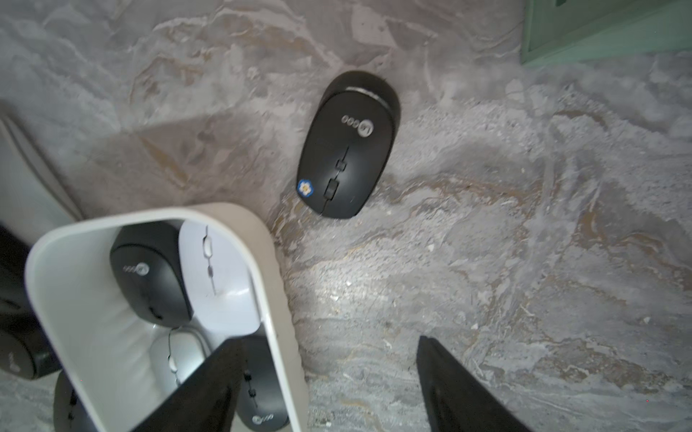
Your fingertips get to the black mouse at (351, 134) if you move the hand 1 cm to the right, 6 cm up and 10 cm forward.
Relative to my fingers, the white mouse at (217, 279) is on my left.
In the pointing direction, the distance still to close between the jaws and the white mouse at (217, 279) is 9 cm.
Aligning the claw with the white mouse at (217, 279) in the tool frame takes 9 cm to the left and 4 cm down.
